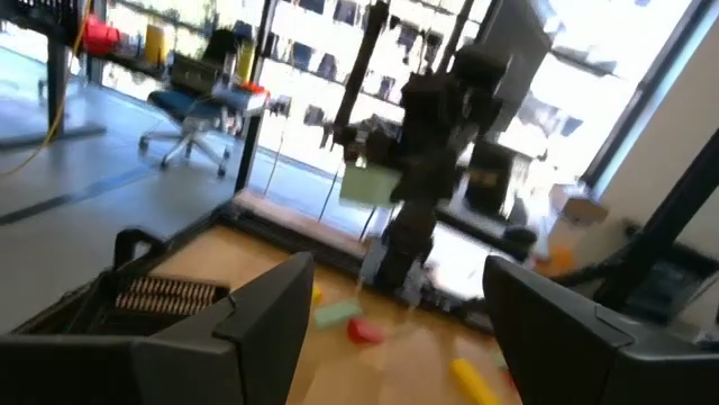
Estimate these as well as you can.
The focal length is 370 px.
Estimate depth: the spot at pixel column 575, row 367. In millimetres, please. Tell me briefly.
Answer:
Looks like 65 mm.
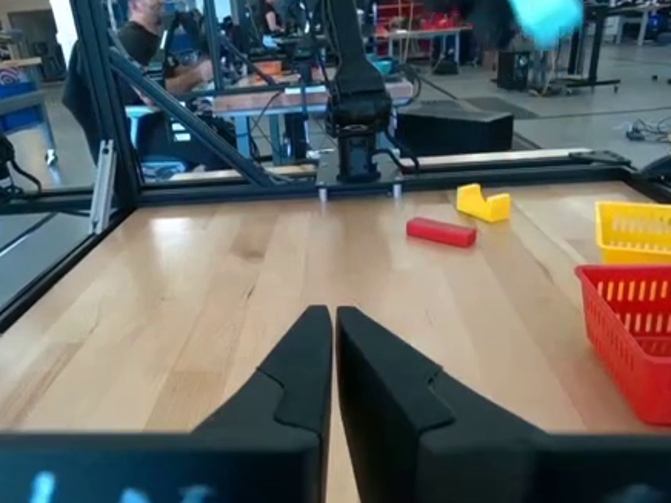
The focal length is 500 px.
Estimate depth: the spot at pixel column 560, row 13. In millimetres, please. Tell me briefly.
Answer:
Looks like 343 mm.
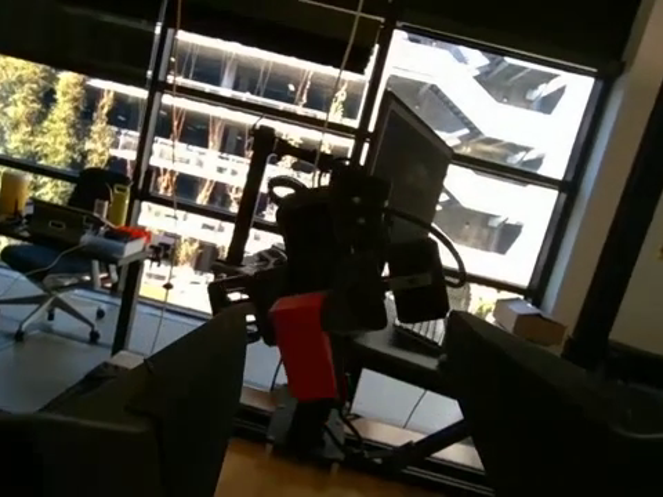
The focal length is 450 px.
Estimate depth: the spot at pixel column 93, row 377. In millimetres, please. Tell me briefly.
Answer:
Looks like 733 mm.
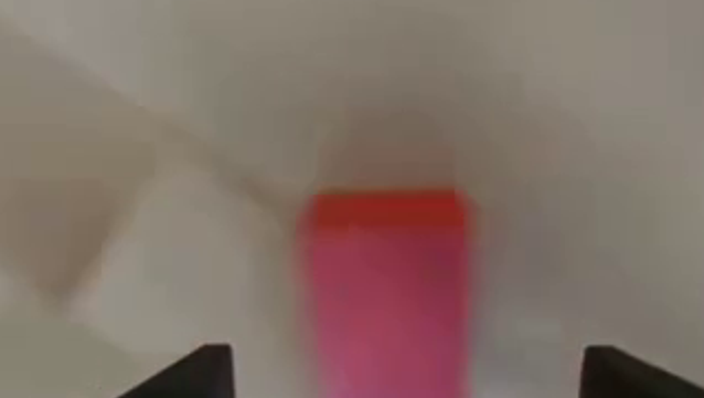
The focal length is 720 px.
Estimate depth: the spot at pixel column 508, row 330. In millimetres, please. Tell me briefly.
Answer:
Looks like 144 mm.
